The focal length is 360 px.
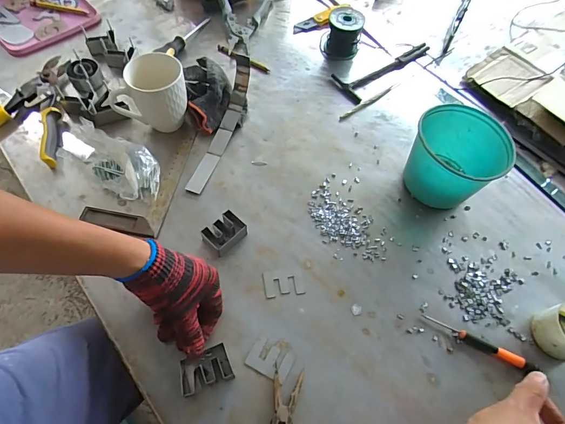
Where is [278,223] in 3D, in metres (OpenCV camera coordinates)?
(-0.006, 0.017, 0.542)

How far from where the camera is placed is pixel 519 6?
32.66 inches

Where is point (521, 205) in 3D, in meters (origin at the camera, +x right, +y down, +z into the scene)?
(0.385, -0.010, 0.583)

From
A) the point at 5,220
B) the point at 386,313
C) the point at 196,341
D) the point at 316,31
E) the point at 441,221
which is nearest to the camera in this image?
the point at 5,220

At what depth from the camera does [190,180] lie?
56.7 centimetres

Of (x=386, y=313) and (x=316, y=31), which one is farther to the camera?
(x=316, y=31)

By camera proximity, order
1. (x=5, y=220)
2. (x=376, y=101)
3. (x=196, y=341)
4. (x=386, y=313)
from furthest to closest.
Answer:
(x=376, y=101), (x=386, y=313), (x=196, y=341), (x=5, y=220)

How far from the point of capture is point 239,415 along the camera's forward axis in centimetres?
41.5

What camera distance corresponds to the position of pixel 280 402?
1.368 feet

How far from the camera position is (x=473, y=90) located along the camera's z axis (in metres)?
0.701

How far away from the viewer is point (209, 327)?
0.447 m

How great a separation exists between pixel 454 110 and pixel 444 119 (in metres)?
0.018

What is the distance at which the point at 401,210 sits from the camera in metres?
0.567

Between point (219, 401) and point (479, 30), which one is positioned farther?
point (479, 30)

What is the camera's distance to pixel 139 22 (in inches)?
29.17

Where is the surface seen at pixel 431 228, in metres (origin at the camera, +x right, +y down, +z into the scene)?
(0.228, 0.025, 0.553)

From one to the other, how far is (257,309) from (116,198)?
272 millimetres

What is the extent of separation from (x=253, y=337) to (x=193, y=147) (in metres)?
0.324

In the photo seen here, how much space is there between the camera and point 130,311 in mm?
473

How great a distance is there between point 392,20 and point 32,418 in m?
0.941

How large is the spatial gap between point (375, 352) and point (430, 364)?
7.0 cm

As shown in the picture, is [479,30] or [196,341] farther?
[479,30]

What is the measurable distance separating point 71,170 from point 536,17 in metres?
1.011
